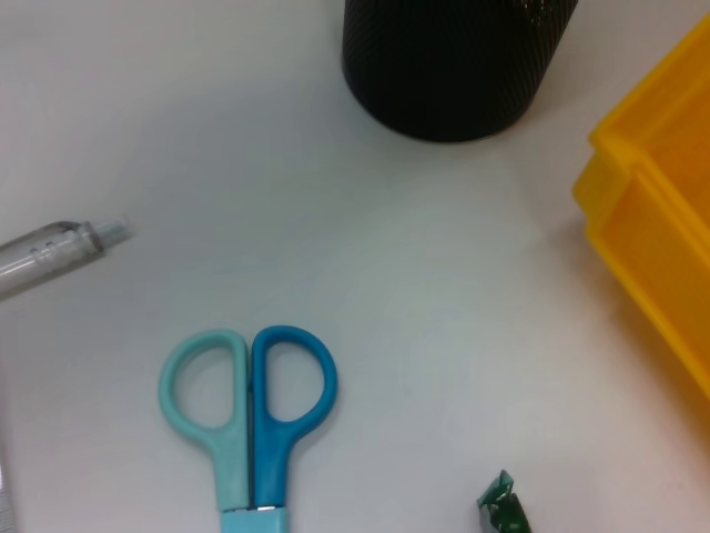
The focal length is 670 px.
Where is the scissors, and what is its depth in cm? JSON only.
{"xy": [249, 423], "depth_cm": 20.4}
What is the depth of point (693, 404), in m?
0.22
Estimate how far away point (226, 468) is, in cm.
19.4
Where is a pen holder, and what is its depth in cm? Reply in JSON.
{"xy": [456, 54], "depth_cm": 21.9}
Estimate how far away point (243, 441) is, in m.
0.20
